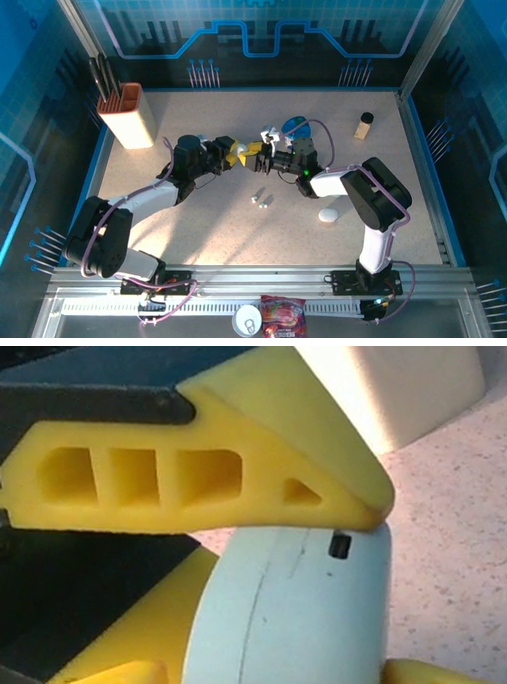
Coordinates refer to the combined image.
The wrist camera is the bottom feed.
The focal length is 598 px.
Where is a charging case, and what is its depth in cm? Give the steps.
Pixel: (285, 677)
Edge pixels: (183, 666), (379, 682)
Apparent span = sqrt((379 - 183)^2 + (682 - 666)^2) = 197 px
Physical span ≈ 2.6 cm
Distance from the camera = focal length * physical span / apparent span = 598 * 2.6 / 197 = 7.9 cm
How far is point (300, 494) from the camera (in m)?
0.093
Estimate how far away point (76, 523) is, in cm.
9.6
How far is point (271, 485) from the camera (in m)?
0.091
